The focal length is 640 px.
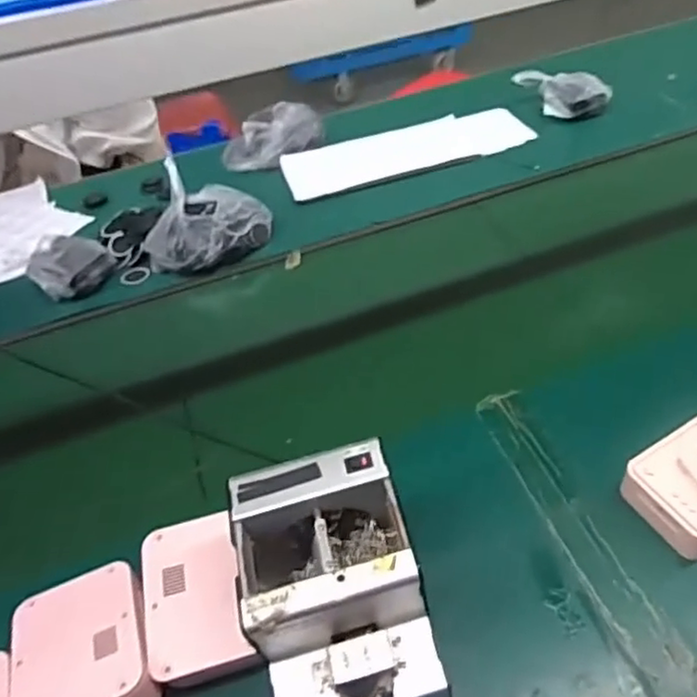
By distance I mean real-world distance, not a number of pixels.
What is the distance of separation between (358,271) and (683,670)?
0.662m

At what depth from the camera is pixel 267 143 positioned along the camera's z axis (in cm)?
116.9

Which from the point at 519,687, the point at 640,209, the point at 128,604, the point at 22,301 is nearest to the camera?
the point at 519,687

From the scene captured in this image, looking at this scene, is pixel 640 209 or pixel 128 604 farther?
pixel 640 209

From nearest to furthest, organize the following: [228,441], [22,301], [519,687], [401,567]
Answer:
1. [401,567]
2. [519,687]
3. [228,441]
4. [22,301]

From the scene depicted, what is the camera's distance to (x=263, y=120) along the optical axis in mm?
1187

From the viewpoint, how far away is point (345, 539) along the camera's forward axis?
21.03 inches

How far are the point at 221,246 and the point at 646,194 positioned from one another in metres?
0.649

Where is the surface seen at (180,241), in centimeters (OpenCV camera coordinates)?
(-23.4, -15.2, 96.4)

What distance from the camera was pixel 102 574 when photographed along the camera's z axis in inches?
22.89

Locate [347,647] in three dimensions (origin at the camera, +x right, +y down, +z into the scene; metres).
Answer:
(0.002, 0.212, 0.451)

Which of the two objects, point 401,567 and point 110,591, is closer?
point 401,567

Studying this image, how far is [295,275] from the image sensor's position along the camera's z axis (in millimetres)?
975

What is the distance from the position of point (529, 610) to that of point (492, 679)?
0.218 feet

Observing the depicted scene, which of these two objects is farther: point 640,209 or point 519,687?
point 640,209

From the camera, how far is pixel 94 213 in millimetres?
1157

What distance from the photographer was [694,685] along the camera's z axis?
477 millimetres

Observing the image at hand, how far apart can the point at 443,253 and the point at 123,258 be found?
485 mm

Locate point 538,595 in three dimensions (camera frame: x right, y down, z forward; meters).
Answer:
(0.171, 0.221, 0.551)

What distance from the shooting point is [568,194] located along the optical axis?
0.973m

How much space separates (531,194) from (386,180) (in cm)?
25.6

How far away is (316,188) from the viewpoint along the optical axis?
1099 mm

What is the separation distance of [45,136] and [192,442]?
88.9 centimetres
